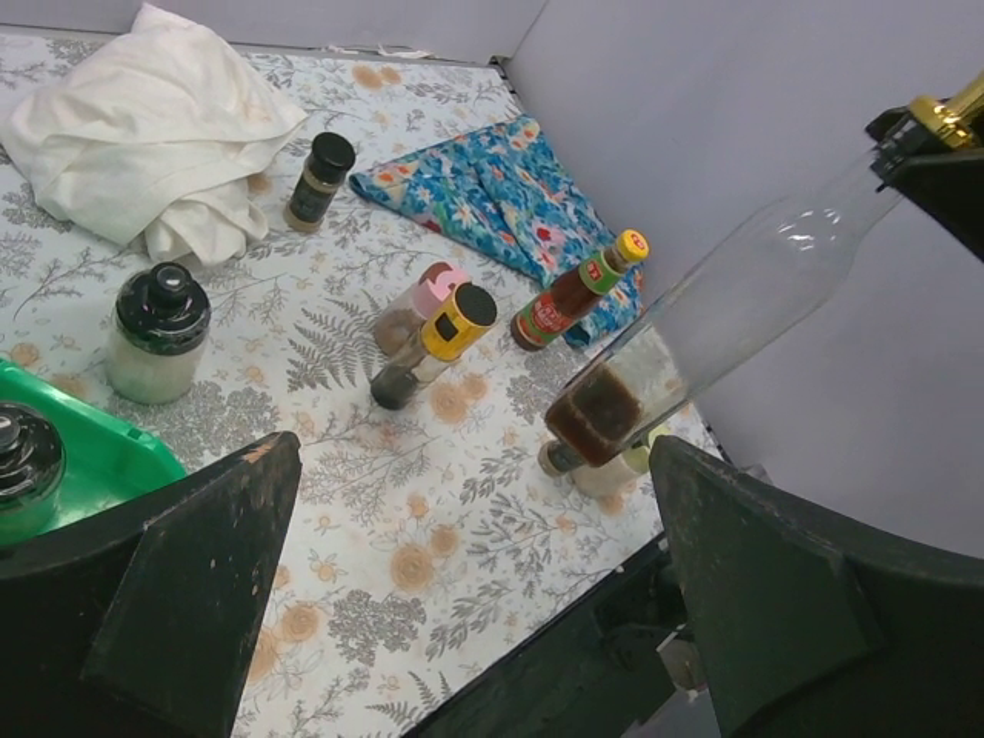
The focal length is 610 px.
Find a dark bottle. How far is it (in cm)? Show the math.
Pixel: (578, 288)
Edge pixels: (565, 273), (594, 307)
Apparent size = √((594 - 565)² + (307 - 273)²) = 45 px
True size ≈ 4.7 cm
Distance = focal length × true size / apparent size = 610 × 4.7 / 45 = 63.7 cm
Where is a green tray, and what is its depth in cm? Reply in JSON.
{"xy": [117, 462], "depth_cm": 41.4}
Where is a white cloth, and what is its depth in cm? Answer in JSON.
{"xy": [148, 139], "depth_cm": 49.9}
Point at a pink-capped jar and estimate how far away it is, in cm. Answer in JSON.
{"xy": [422, 299], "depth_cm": 54.3}
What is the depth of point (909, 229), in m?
0.65
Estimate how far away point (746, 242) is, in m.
0.30
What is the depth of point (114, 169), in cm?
48.9
